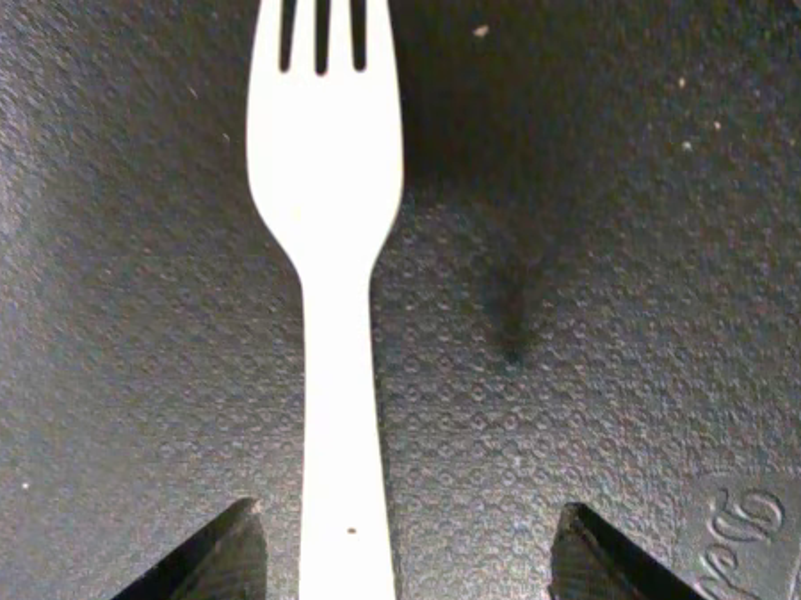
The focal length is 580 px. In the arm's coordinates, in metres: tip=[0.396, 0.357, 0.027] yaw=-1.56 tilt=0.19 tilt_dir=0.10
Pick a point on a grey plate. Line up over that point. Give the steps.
Grey plate: pixel (677, 301)
Spot straight below the gripper: (411, 455)
Gap right in the image ≈ 0.052 m
Gap up in the image ≈ 0.033 m
Image right, in the arm's axes = (cos(yaw), sin(yaw)) = (cos(-1.56), sin(-1.56)) = (0.011, -1.000)
Image up, in the arm's axes = (-sin(yaw), cos(yaw)) = (1.000, 0.011)
Move = gap right · image right + gap up · image up = 0.052 · (0.011, -1.000) + 0.033 · (1.000, 0.011) = (0.034, -0.052) m
Goal = tip + move = (0.396, 0.357) + (0.034, -0.052) = (0.430, 0.305) m
Distance to move = √(0.034² + (-0.052)²) = 0.062 m
Lined up already (within 0.02 m)? 0.062 ≥ 0.02, so no
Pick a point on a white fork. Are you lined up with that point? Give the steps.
White fork: pixel (326, 123)
Spot straight below the gripper: (411, 455)
Gap right in the image ≈ -0.014 m
Gap up in the image ≈ 0.065 m
Image right, in the arm's axes = (cos(yaw), sin(yaw)) = (cos(-1.56), sin(-1.56)) = (0.011, -1.000)
Image up, in the arm's axes = (-sin(yaw), cos(yaw)) = (1.000, 0.011)
Move = gap right · image right + gap up · image up = -0.014 · (0.011, -1.000) + 0.065 · (1.000, 0.011) = (0.065, 0.015) m
Goal = tip + move = (0.396, 0.357) + (0.065, 0.015) = (0.461, 0.372) m
Distance to move = √(0.065² + 0.015²) = 0.067 m
Lined up (within 0.02 m)? 0.067 ≥ 0.02, so no
